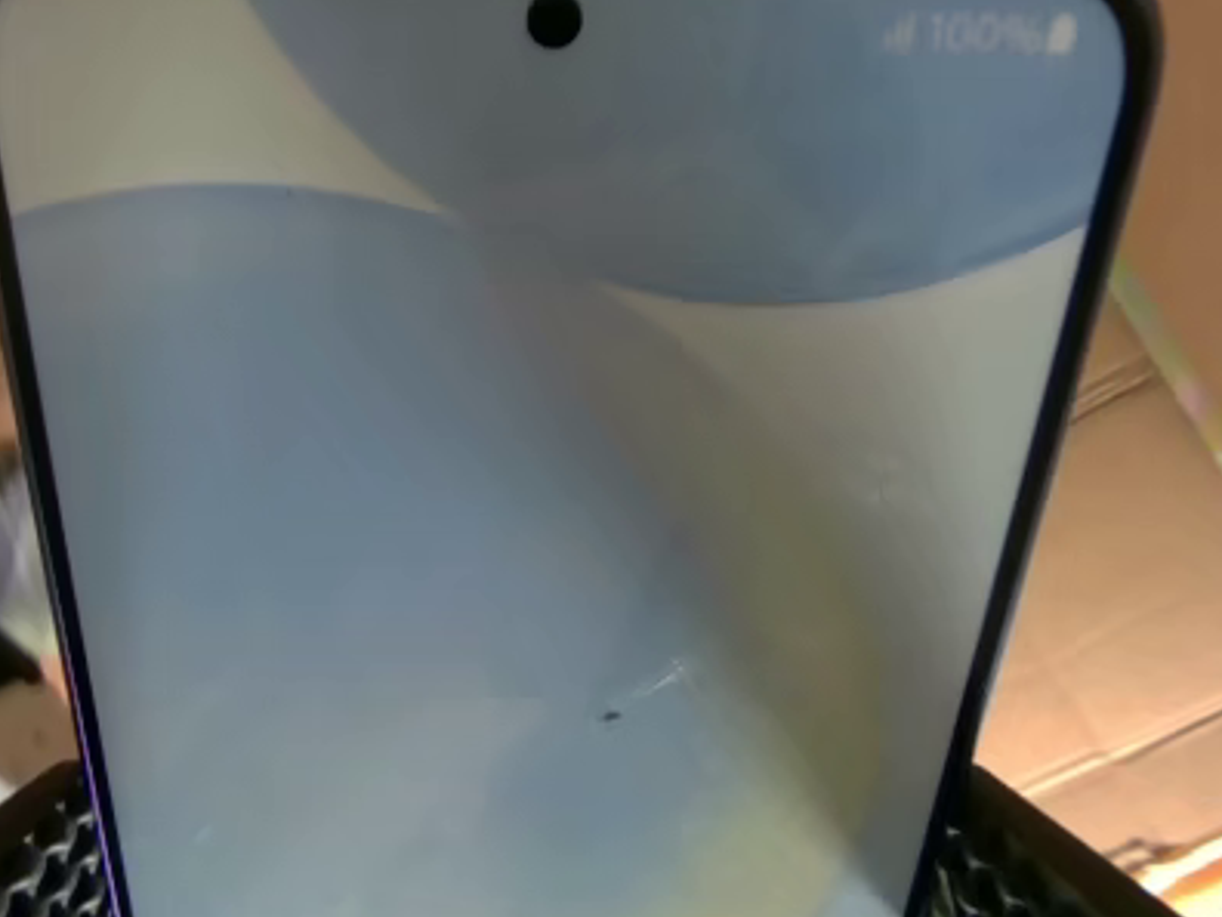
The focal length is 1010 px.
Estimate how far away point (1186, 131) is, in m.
0.645
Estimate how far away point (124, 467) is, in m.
0.074
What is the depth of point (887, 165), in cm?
6.4
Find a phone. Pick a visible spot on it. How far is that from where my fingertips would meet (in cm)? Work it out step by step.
Where the fingertips would meet: pixel (477, 820), depth ≈ 9.5 cm
Phone: pixel (550, 242), depth ≈ 6.6 cm
Forward = object depth - fingertip depth = 6.6 - 9.5 = -2.9 cm
Right of the fingertips ≈ 0.5 cm
Down from the fingertips ≈ -4.8 cm
Distance = √(forward² + right² + down²) = √((-2.9)² + 0.5² + (-4.8)²) = 5.6 cm
